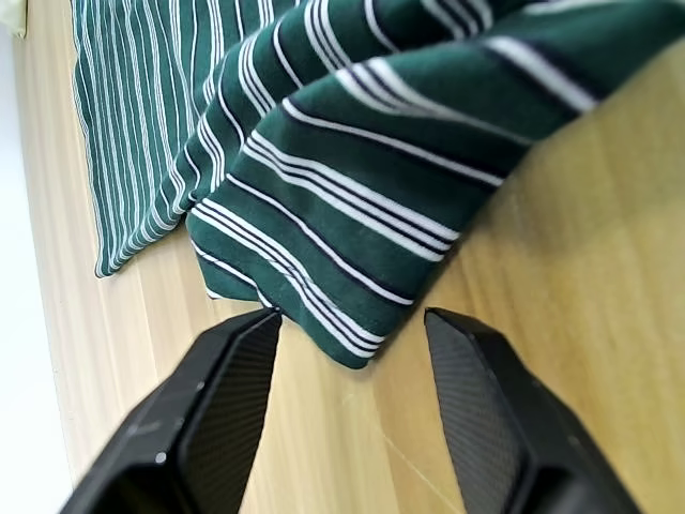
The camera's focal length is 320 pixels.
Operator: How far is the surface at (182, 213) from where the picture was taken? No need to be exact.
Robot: 0.19 metres.
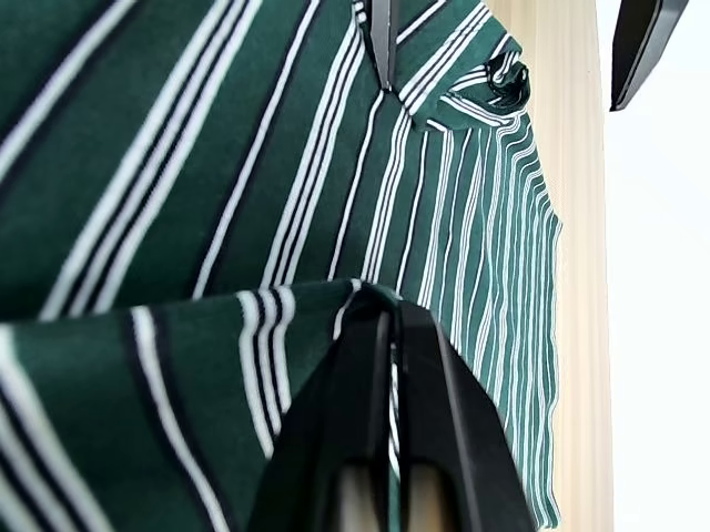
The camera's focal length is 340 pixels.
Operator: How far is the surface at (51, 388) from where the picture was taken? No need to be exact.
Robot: 0.07 metres.
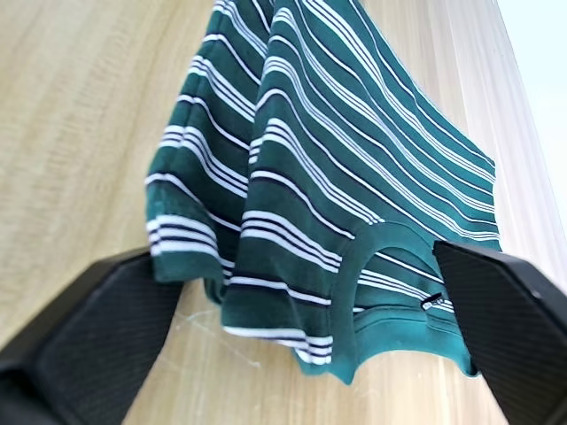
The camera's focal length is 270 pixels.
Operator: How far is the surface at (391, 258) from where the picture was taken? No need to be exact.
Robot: 0.17 metres.
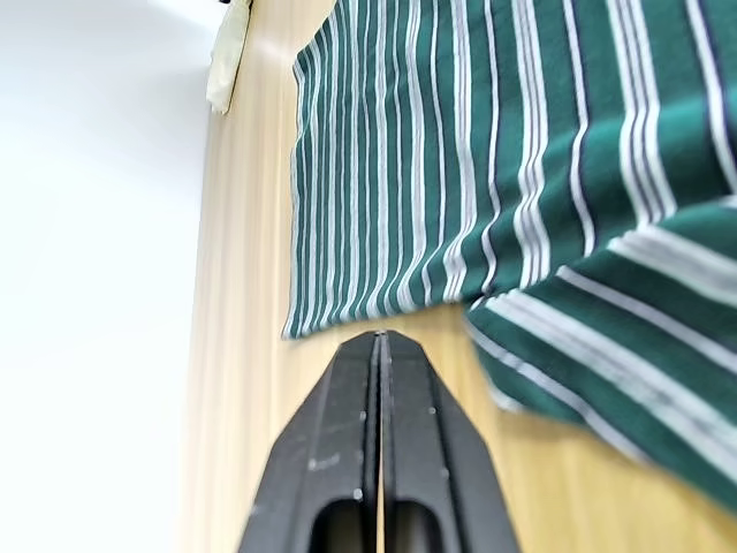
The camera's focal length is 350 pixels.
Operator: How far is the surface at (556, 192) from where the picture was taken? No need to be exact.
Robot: 0.12 metres.
